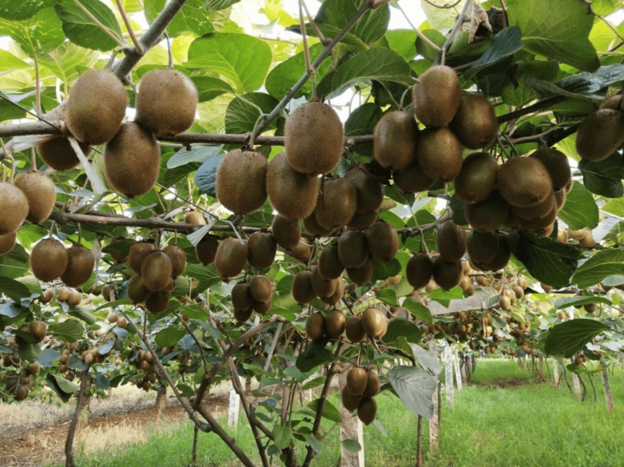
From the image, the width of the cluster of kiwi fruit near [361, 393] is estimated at 0.074 m.
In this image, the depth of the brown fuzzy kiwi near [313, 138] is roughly 0.644 m.
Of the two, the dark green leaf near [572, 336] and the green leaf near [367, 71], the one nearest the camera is the green leaf.
